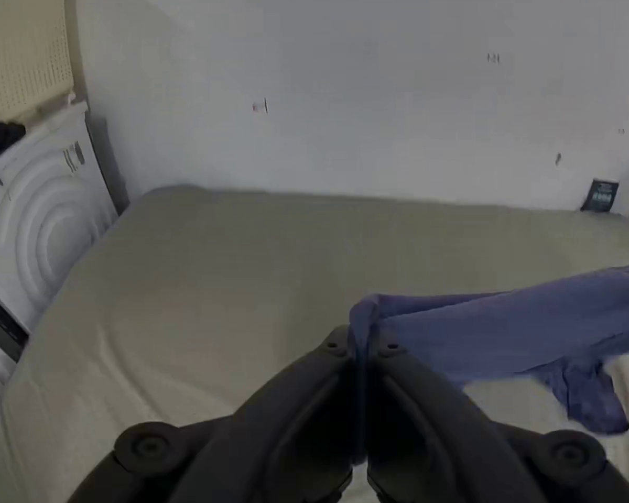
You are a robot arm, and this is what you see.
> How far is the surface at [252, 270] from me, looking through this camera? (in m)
0.663 m
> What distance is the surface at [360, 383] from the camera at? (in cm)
9.7 cm
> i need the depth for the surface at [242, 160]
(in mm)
892 mm
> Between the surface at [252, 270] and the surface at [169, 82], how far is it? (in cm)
62.4 cm
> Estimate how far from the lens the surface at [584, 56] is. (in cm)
47.5 cm
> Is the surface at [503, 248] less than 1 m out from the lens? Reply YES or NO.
YES
